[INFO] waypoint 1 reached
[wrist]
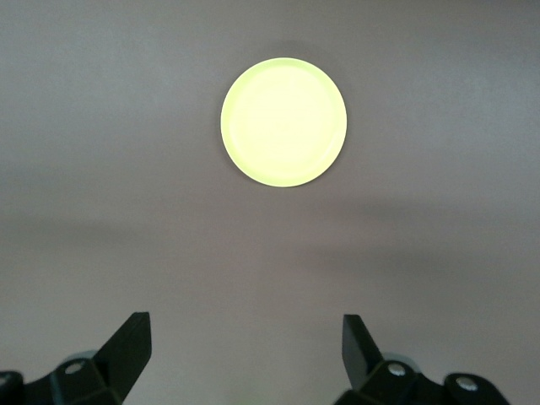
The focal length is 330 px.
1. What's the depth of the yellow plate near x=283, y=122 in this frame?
About 19.4 inches from the camera.
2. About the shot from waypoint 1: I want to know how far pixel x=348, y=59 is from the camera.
That's 18.8 inches.
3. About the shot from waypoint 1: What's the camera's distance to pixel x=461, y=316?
About 21.7 inches.
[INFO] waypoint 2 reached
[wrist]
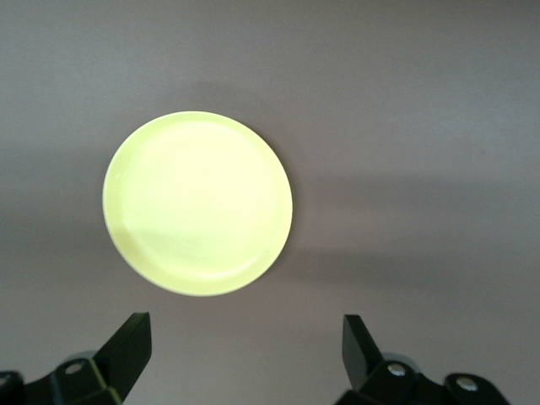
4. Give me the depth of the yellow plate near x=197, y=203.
Maybe 13.1 inches.
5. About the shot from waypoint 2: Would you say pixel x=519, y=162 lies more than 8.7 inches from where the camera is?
Yes
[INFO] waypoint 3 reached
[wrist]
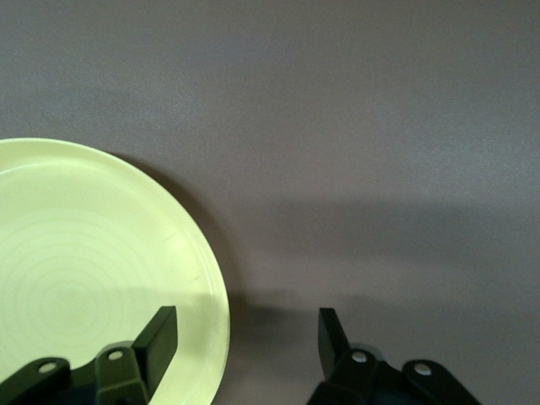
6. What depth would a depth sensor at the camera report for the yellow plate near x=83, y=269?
The camera is 6.8 inches from the yellow plate near x=83, y=269.
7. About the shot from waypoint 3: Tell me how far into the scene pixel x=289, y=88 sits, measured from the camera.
I'd say 6.8 inches.
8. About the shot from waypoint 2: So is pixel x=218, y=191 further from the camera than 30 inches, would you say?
No
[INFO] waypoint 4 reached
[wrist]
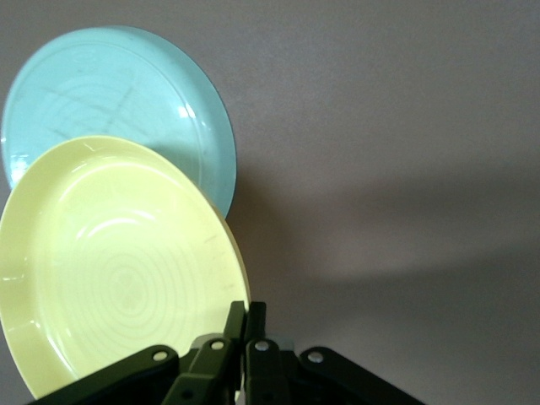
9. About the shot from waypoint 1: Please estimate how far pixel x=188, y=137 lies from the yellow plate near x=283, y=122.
~5.8 inches
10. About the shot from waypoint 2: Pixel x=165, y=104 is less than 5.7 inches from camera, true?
No
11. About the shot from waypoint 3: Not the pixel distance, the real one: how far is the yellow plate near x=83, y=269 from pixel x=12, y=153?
~2.7 inches
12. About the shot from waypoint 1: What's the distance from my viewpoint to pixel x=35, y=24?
Roughly 18.6 inches from the viewpoint.
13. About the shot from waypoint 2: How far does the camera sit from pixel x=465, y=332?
It's 14.0 inches away.
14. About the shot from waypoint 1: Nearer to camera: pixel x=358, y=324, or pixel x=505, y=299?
Going with pixel x=358, y=324.
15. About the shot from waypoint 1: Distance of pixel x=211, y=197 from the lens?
Maybe 20.5 inches.
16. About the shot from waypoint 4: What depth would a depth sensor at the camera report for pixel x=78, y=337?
I'd estimate 7.9 inches.
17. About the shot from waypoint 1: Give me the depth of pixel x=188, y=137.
Around 19.8 inches.
